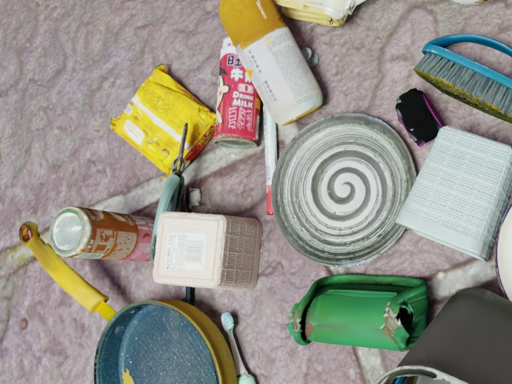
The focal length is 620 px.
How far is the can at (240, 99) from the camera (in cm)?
76.4
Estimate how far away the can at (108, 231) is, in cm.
74.3
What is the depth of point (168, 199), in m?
0.719
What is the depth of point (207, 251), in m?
0.661
